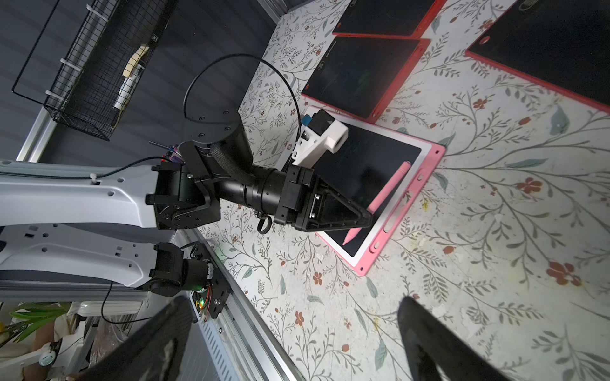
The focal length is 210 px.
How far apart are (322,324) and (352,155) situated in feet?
0.796

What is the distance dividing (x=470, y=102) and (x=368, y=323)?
0.286 meters

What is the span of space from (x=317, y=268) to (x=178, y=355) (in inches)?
10.70

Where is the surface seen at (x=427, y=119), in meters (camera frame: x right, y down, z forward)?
(0.183, -0.087, 0.295)

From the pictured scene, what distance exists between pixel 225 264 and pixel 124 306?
17.72 inches

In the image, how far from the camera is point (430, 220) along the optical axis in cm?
25.5

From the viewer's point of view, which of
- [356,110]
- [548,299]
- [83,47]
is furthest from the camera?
[83,47]

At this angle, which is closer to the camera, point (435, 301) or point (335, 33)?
point (435, 301)

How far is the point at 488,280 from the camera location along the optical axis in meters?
0.208

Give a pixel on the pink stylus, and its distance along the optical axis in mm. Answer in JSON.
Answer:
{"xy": [384, 194], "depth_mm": 274}

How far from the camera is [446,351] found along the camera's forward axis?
67 millimetres

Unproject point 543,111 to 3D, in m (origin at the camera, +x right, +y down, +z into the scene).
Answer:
(0.256, -0.072, 0.220)

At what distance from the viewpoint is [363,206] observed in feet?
1.025

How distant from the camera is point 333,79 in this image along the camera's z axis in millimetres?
441

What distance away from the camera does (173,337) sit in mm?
74

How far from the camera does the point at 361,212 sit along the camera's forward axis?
0.243 m

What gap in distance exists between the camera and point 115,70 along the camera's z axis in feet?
1.710

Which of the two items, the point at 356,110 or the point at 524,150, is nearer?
the point at 524,150
